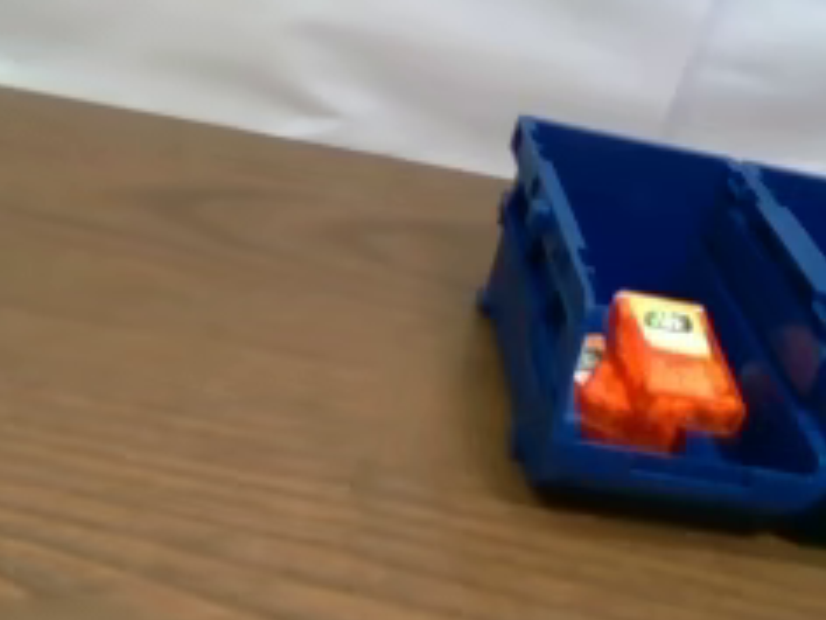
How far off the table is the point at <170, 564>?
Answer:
It's 0.0 cm up.
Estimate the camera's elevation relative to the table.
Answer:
The camera is at 24.3 cm.
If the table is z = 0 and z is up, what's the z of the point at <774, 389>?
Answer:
Its height is 4.3 cm.
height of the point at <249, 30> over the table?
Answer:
It's 5.5 cm up.
